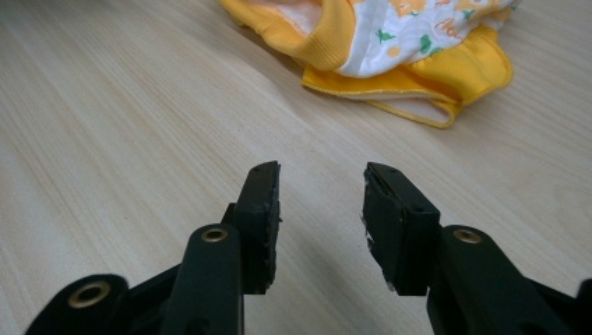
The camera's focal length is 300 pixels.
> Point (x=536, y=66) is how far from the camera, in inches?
Approx. 7.7 in.
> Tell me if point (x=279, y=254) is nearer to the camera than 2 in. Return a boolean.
False
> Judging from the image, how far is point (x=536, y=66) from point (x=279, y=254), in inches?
Approx. 8.1 in.
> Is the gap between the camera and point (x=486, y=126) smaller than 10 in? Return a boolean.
True
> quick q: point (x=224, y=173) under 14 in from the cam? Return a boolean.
True
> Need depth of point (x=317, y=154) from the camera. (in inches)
Approx. 6.4 in.
